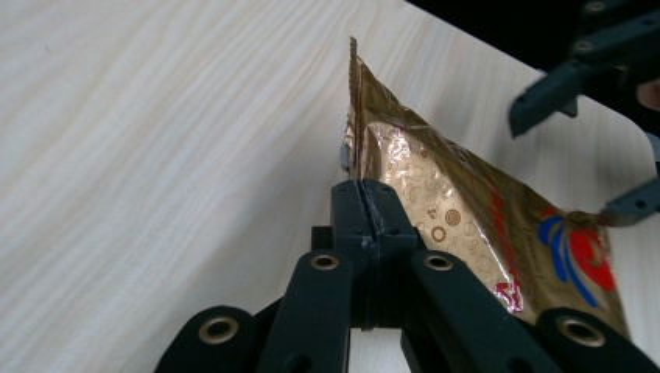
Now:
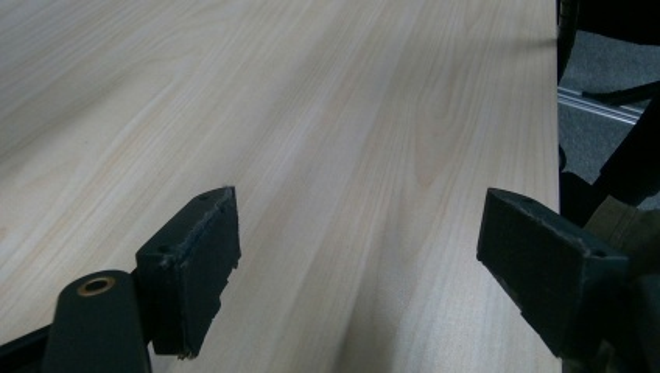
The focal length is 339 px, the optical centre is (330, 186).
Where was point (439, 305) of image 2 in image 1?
out of view
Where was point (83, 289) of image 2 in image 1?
on the gripper
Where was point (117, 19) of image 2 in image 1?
[36, 296]
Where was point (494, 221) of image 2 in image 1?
on the gripper
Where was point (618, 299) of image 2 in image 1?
on the gripper
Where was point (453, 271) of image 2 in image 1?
out of view
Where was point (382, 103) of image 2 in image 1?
out of view
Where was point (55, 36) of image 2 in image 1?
out of view
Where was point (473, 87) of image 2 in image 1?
out of view
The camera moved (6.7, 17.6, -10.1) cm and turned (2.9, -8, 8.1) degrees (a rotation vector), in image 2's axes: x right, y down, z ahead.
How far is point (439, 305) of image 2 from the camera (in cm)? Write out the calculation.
Match in image 1: out of view, so can't triangulate
Depth by eye ~ 14.3 cm
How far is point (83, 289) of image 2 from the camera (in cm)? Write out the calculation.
Match in image 1: it moves with the camera, so can't triangulate
Depth by eye ~ 6.3 cm
